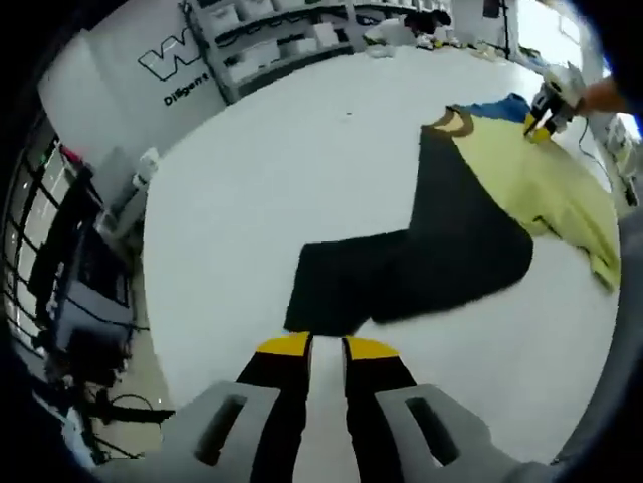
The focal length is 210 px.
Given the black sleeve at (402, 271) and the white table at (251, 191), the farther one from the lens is the white table.
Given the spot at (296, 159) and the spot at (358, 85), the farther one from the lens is the spot at (358, 85).
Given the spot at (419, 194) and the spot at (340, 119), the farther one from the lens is the spot at (340, 119).
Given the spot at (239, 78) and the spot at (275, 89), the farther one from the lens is the spot at (239, 78).
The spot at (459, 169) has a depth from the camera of 22 cm.
